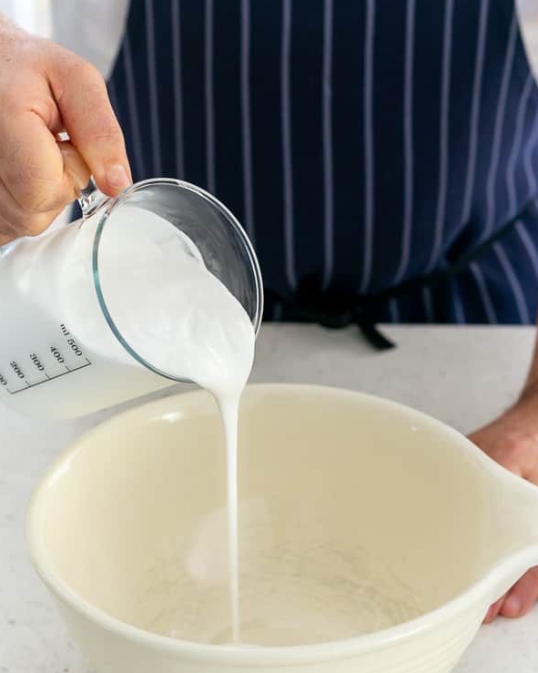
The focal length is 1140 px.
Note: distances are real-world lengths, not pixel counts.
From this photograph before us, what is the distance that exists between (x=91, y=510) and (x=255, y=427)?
0.14 m

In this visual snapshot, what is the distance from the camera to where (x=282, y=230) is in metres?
1.31

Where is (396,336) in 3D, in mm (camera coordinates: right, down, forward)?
(135, 0, 1205)

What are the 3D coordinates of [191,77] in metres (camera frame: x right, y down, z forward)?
(-0.09, -0.28, 1.26)

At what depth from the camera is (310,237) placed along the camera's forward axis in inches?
51.6

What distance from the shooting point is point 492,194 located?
4.40 feet

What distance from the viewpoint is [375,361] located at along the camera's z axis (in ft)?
3.77

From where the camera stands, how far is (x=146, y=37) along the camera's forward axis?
1.27m

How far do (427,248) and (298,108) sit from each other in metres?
0.23

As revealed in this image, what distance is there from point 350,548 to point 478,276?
23.5 inches

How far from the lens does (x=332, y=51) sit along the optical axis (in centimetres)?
121

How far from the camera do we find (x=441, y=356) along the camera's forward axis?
1.16 m

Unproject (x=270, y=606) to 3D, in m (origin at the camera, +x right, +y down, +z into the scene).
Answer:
(0.00, 0.21, 0.87)

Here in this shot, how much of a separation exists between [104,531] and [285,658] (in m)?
0.26

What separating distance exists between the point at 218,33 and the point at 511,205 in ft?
1.33

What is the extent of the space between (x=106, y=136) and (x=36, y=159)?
0.04m

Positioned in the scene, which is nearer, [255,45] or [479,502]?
[479,502]

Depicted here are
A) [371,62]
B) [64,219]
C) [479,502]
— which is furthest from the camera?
[64,219]

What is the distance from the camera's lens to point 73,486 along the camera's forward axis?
74cm

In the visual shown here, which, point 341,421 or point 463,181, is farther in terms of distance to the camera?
point 463,181

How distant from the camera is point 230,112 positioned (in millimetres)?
1265

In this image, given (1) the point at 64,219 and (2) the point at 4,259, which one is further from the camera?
(1) the point at 64,219

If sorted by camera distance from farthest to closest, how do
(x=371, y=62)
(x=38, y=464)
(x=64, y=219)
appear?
1. (x=64, y=219)
2. (x=371, y=62)
3. (x=38, y=464)
